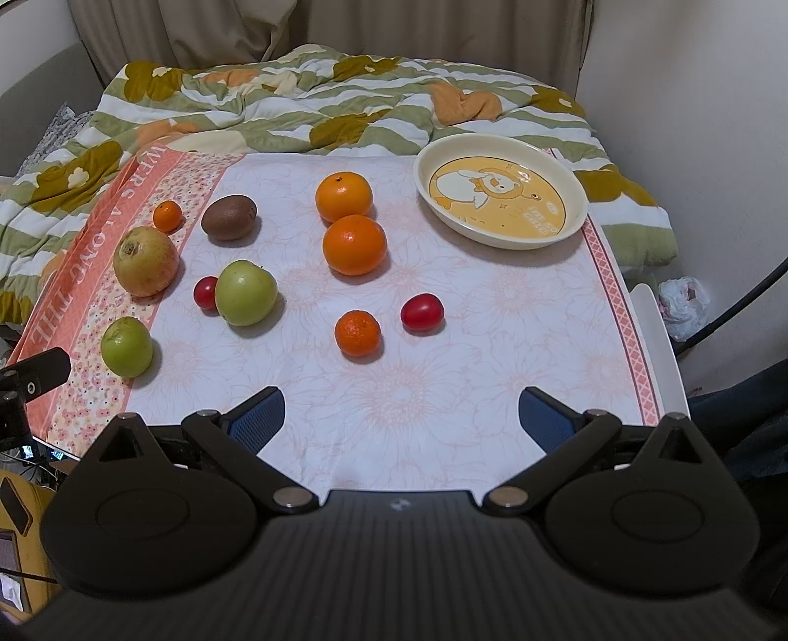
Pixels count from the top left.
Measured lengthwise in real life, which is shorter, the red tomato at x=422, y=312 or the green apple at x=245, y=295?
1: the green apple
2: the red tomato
2: the red tomato
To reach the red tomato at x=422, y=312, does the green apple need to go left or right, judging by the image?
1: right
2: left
1: right
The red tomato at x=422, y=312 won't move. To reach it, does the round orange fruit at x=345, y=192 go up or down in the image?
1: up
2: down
2: down
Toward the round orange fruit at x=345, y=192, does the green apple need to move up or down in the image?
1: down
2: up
2: up
